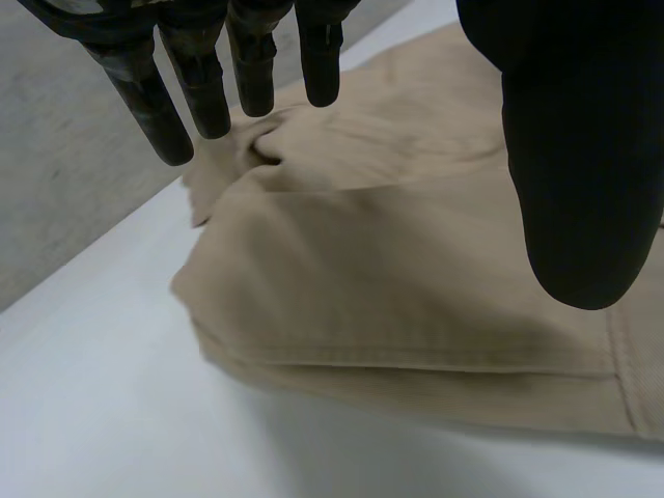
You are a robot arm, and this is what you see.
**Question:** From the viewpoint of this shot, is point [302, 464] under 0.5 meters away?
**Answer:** Yes

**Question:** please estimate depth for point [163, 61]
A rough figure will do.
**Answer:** 0.59 meters

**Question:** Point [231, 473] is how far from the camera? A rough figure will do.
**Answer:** 0.24 meters

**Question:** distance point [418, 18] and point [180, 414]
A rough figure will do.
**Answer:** 0.76 meters

